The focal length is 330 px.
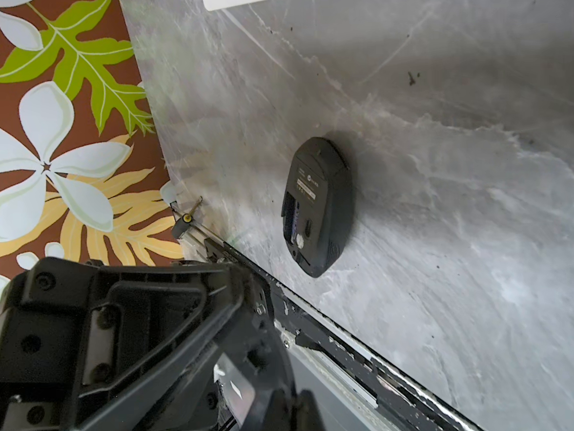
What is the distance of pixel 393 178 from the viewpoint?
195 mm

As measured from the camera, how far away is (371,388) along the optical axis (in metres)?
0.286

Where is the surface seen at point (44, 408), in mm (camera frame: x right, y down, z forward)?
(-96, 71, 129)

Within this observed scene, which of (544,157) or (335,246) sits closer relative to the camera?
(544,157)

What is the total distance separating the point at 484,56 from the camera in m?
0.136

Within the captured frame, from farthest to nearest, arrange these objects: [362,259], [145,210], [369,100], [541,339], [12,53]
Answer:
[145,210], [12,53], [362,259], [369,100], [541,339]

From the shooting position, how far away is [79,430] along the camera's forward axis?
122 millimetres

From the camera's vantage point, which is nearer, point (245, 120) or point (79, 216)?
point (245, 120)

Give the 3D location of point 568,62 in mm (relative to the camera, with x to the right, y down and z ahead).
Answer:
(99, -50, 115)

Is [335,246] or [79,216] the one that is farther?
[79,216]

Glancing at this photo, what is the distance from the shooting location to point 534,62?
123mm

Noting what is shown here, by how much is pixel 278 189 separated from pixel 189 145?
0.774 ft

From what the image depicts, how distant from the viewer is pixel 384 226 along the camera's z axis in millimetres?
213

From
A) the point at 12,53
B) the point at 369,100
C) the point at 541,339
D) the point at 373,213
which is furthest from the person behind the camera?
the point at 12,53

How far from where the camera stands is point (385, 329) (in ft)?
0.807

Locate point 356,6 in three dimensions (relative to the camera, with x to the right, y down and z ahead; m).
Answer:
(0.037, -0.105, 0.179)

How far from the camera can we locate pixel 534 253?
0.143 metres

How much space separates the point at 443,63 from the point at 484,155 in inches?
1.71

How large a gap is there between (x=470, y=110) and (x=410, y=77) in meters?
0.034

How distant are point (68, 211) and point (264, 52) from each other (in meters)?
0.532

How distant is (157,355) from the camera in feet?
0.407

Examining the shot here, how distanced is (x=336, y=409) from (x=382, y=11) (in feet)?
1.128

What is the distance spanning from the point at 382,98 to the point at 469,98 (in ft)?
0.159
